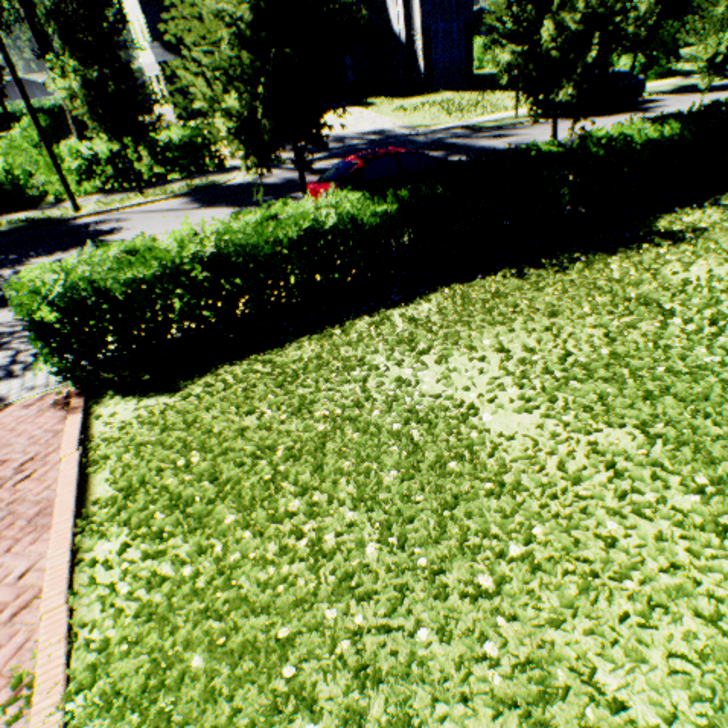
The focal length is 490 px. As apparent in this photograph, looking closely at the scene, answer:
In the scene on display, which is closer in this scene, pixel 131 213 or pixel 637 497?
pixel 637 497

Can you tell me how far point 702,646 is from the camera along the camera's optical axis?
8.07ft

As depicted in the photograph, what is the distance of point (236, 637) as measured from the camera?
10.5 ft

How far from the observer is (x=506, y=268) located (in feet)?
29.3

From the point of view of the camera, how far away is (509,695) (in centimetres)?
258

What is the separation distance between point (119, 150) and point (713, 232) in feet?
68.2

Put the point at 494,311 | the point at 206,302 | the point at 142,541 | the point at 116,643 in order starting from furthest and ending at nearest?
the point at 206,302 → the point at 494,311 → the point at 142,541 → the point at 116,643

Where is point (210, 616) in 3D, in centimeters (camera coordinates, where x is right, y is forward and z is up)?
(-107, 349, -180)

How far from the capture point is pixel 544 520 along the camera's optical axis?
3.55 metres

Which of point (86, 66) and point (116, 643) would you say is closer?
point (116, 643)

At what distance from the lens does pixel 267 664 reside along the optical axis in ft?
9.92

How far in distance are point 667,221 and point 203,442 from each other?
31.6ft

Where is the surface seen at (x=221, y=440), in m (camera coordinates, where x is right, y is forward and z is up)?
(-1.54, 5.43, -0.85)

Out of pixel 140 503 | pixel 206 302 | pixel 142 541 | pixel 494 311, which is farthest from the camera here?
pixel 206 302

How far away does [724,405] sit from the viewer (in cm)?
414

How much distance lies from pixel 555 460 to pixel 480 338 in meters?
2.65

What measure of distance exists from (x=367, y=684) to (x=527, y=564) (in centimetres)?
132

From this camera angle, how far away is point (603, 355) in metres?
5.45

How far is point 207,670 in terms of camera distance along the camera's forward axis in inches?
122

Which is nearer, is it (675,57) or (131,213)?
(131,213)

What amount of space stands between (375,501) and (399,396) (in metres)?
1.69

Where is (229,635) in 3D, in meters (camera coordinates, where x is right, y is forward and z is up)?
(-0.88, 3.25, -1.81)

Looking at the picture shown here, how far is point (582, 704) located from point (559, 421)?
2.62 meters
